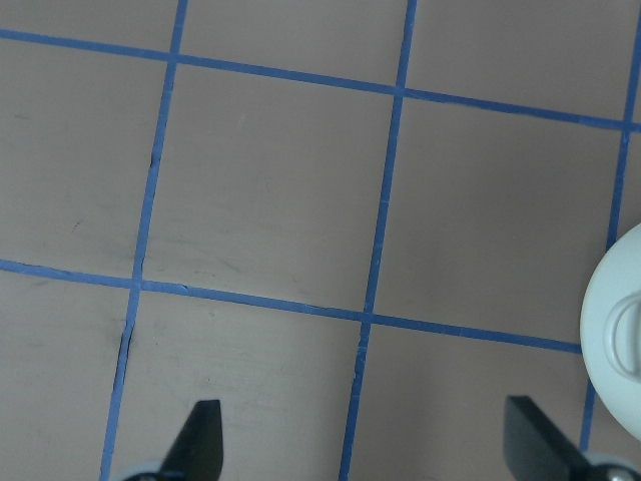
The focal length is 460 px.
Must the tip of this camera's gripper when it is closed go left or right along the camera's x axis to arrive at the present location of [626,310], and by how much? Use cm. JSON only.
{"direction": "right", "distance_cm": 23.7}

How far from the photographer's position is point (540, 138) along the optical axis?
0.488 m

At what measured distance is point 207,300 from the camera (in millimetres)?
478

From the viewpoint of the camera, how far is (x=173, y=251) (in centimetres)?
47.9

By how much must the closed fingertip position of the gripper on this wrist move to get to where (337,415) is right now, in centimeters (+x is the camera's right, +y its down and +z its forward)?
(0.1, 12.1, 31.4)

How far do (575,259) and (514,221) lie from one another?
0.244 ft

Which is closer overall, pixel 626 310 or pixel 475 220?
pixel 626 310

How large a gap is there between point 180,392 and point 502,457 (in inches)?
13.23

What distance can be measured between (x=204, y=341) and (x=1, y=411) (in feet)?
0.723

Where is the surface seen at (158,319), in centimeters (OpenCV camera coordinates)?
(-17.1, 8.2, 47.6)

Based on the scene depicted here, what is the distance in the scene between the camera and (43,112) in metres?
0.484

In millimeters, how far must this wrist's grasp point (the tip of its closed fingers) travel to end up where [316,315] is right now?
319

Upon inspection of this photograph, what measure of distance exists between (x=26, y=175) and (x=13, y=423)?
255 millimetres

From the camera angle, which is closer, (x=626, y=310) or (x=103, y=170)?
(x=626, y=310)

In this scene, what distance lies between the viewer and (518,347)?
1.570 feet

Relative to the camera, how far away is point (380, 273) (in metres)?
0.480

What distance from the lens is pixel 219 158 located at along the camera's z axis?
48.3 centimetres

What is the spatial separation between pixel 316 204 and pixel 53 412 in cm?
34.3

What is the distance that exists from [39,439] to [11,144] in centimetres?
30.6

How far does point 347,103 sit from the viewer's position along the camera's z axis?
19.16 inches

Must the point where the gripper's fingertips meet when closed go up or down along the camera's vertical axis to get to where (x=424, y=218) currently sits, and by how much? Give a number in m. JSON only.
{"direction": "up", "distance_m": 0.080}

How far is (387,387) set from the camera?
476 millimetres

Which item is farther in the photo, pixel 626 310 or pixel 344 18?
pixel 344 18

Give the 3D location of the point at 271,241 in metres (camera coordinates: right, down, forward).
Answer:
(-0.055, 0.001, 0.481)

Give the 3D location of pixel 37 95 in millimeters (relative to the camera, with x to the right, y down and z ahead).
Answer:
(-302, -151, 484)
